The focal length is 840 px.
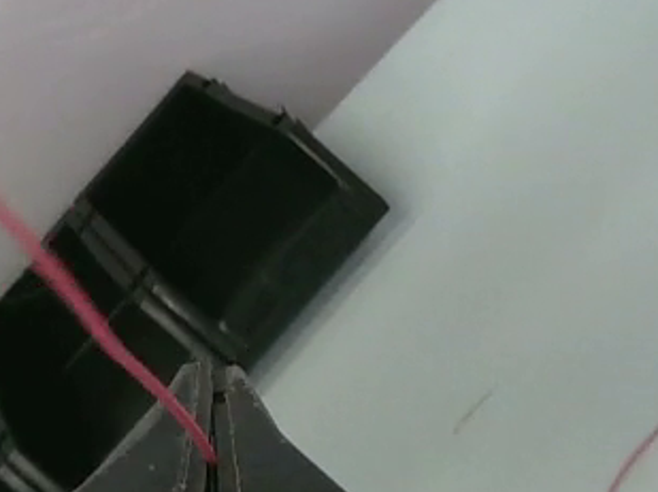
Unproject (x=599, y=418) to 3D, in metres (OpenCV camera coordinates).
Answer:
(0.110, 0.071, 0.354)

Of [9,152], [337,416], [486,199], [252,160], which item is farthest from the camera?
[252,160]

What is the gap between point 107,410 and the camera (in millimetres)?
527

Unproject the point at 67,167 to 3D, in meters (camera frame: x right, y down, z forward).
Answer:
(-0.176, -0.053, 0.547)

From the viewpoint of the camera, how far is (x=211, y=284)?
1.762ft

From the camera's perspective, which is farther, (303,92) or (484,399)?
(303,92)

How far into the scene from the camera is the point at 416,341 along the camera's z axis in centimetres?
42.7

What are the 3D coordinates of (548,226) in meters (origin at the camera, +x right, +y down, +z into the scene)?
(0.106, -0.009, 0.424)

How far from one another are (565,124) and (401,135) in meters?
0.10

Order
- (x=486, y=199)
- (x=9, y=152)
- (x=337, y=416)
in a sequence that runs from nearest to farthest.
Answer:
(x=337, y=416) → (x=486, y=199) → (x=9, y=152)

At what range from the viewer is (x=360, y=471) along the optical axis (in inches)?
15.75

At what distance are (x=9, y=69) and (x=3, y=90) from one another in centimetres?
1.4

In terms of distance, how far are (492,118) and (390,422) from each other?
186 millimetres

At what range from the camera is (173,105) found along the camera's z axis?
1.793 ft

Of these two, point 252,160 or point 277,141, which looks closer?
point 277,141

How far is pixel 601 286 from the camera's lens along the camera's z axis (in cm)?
38.9

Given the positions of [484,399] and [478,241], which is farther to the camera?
[478,241]

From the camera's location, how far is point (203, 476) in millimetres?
93

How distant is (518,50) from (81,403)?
35.5cm

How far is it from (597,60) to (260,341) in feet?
0.77

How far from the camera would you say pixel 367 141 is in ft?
1.76

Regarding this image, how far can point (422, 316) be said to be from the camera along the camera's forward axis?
1.424 ft

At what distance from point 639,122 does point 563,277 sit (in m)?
0.09
